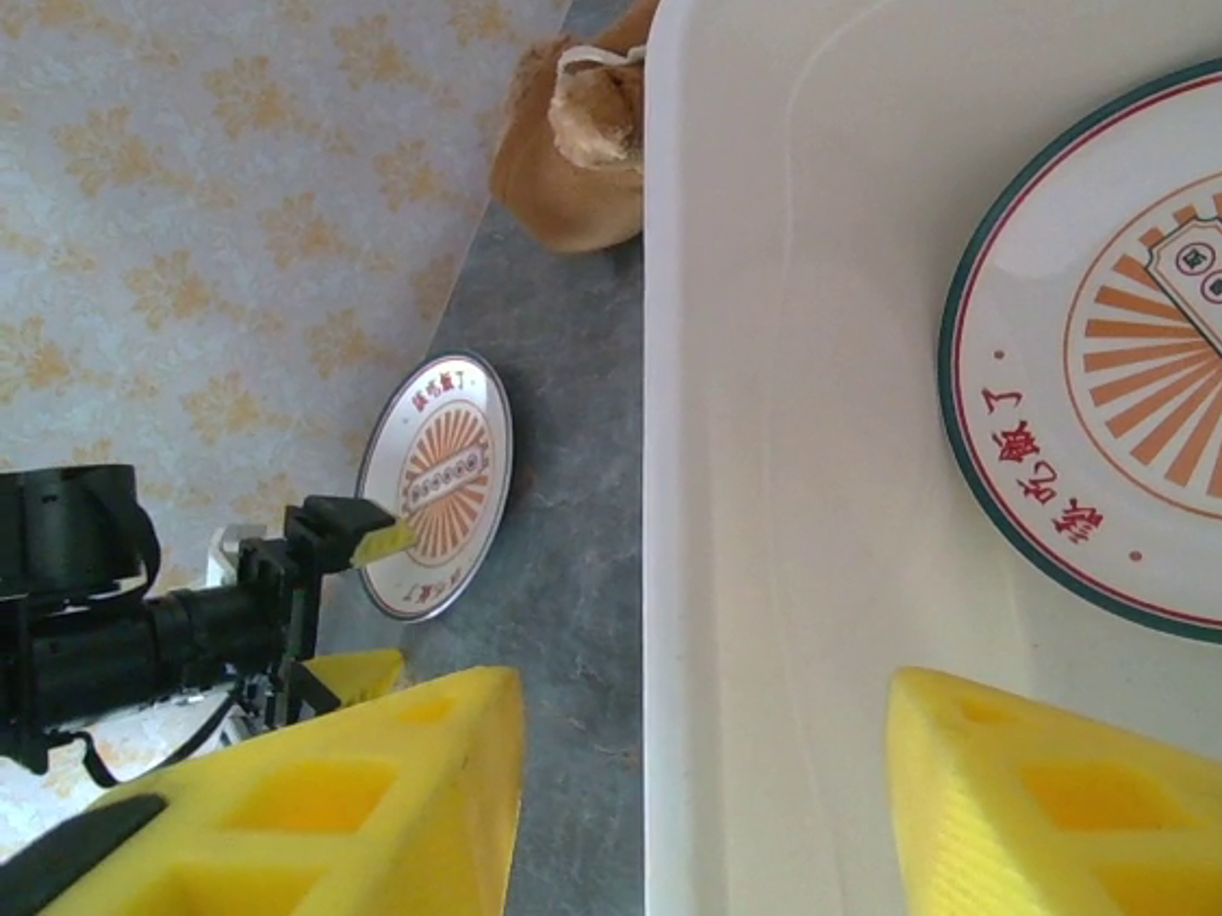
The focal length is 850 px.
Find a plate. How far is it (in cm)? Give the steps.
Location: (1164, 335)
Edges: (1164, 79), (1164, 628)
Span in pixels = 628 − 79 = 549 px
True span ≈ 17.3 cm
Depth = focal length × true span / span in pixels = 850 × 17.3 / 549 = 26.8 cm
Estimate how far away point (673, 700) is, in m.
0.18
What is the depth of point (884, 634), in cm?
23.9
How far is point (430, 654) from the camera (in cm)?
53.4
